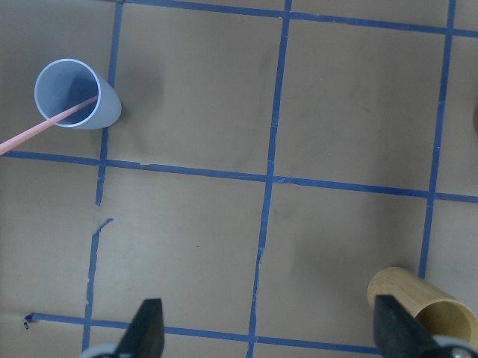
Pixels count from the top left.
(1) To grab the pink chopstick at (45, 125), do I steer left or right?
Solution: left
(2) I'd like the distance from the camera to the pink chopstick at (45, 125). I need it in centimeters. Digits only.
Solution: 37.9
